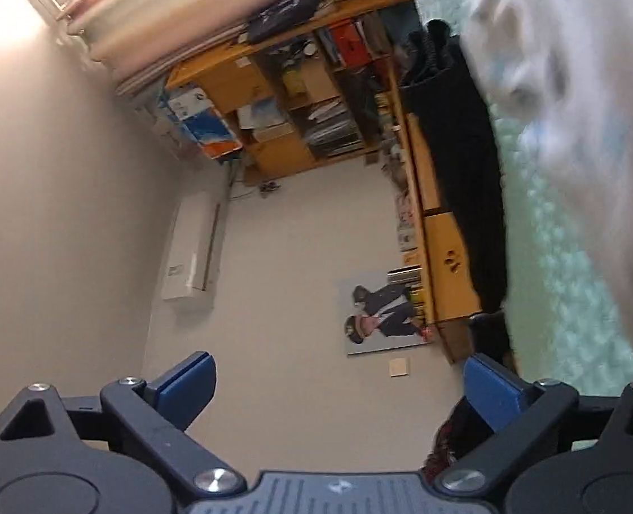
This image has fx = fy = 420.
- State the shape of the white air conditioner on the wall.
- It is a long rectangular box.
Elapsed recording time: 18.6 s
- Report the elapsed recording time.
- 18.6 s
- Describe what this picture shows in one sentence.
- A sideways view of a cluttered room shows wooden shelves and drawers, a white air conditioner and a poster on a pale wall, with dark gripper jaws with blue pads in the foreground.
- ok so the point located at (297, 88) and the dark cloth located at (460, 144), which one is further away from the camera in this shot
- the point located at (297, 88)
